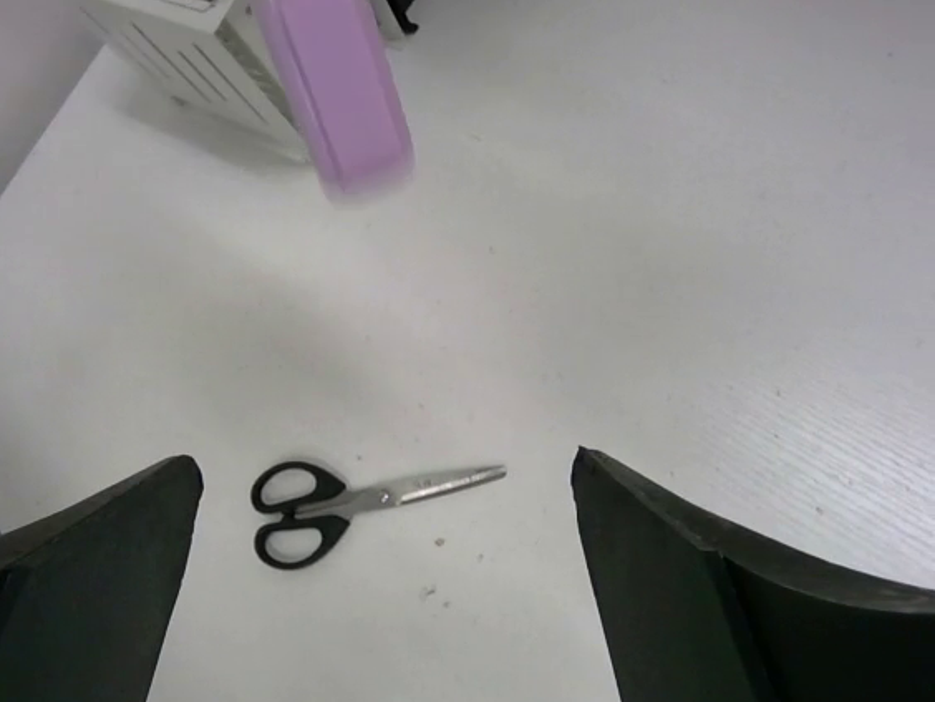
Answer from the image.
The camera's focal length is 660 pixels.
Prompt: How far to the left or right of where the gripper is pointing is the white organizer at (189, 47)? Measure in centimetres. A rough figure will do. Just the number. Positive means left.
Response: 12

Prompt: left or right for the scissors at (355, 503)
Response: left

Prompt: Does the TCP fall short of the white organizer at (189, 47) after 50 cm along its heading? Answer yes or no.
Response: no

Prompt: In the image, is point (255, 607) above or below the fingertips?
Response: below

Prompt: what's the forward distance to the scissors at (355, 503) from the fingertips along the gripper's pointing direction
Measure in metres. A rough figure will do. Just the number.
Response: 0.11

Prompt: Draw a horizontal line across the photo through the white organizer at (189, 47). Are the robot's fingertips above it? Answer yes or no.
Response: no

